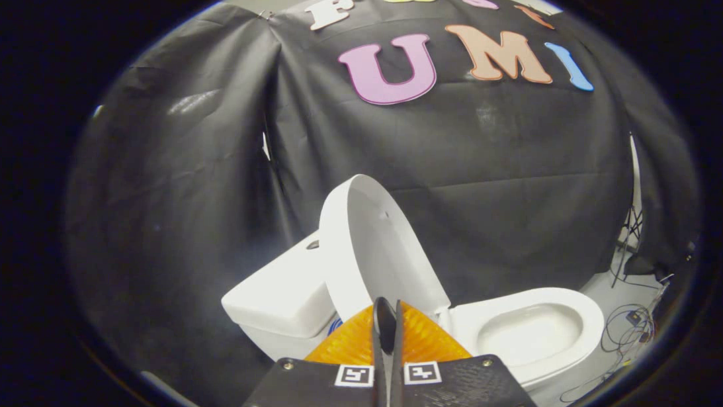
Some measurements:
In terms of depth, which comes first from the camera: the point at (491, 241) or the white tank? Answer in JSON. -> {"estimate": "white tank"}
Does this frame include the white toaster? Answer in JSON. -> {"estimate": false}
